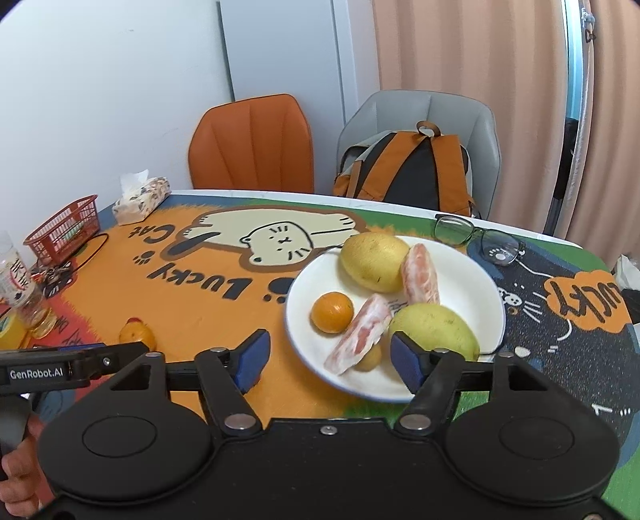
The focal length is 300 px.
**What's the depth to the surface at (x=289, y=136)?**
99.1 centimetres

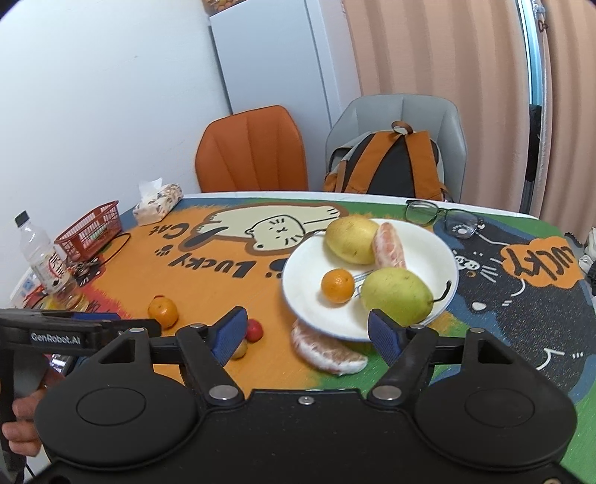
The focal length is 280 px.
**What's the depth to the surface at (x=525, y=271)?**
29.1 centimetres

